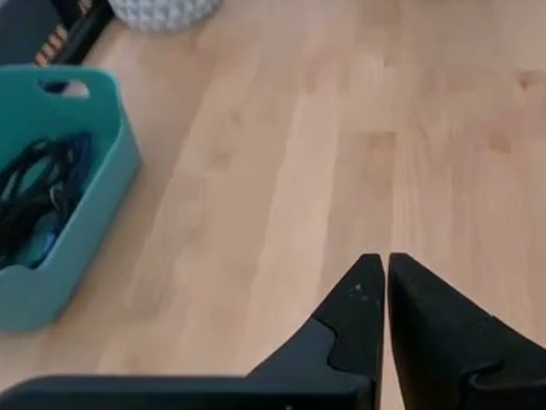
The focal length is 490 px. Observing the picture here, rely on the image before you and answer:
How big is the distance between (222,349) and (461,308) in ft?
0.873

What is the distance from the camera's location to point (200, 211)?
0.398 metres

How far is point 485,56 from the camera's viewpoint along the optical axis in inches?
17.34

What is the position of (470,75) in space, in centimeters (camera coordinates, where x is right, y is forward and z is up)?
(18.3, 42.9, 12.0)

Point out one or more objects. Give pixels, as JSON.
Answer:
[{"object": "bin", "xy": [95, 170]}]

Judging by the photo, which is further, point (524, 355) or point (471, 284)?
point (471, 284)

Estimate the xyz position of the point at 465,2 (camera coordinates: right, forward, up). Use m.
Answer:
(0.207, 0.497, 0.219)

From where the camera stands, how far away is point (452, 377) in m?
0.061

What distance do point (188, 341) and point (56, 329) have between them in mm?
98

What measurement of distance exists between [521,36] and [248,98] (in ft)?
0.903

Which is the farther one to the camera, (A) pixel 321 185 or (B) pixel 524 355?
(A) pixel 321 185

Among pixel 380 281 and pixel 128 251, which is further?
pixel 128 251

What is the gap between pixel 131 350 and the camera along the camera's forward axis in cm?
33.5

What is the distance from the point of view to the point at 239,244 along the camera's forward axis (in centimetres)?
37.1

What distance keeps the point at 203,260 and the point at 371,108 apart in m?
0.198

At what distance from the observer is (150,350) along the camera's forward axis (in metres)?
0.332

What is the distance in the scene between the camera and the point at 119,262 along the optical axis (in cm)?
38.3

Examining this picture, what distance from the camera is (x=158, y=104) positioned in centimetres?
49.2
